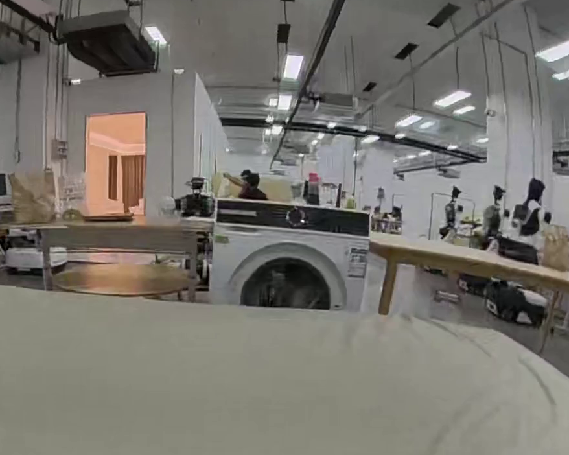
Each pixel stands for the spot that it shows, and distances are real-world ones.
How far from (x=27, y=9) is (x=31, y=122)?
2218mm

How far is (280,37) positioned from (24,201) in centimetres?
850.4

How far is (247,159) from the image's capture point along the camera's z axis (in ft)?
28.622

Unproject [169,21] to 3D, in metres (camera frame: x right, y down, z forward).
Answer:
(-2.154, -4.806, 7.507)

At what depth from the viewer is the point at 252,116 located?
30.080ft

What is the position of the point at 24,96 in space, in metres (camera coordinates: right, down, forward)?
(-4.089, -2.539, 5.034)

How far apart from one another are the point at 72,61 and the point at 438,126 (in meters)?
8.120

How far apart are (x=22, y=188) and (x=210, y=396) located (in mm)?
1394

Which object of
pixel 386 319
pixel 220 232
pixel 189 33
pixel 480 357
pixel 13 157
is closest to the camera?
pixel 480 357

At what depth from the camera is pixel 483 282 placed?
467.3 centimetres

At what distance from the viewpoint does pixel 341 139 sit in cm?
859.1

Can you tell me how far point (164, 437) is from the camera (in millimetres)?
341

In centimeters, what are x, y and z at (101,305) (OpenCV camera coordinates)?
(-43.9, 18.1, 79.9)

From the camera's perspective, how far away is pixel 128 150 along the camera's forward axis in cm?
687.4

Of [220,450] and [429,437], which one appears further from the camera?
[429,437]

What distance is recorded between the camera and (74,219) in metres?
1.507

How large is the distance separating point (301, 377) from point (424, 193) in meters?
8.121

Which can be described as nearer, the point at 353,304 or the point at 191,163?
the point at 353,304

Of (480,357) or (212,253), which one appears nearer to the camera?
(480,357)

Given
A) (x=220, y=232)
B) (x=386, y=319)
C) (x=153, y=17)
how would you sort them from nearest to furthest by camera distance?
(x=386, y=319), (x=220, y=232), (x=153, y=17)

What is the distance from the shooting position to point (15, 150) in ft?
16.644

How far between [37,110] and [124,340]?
6.249 m

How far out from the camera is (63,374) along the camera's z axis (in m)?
0.430
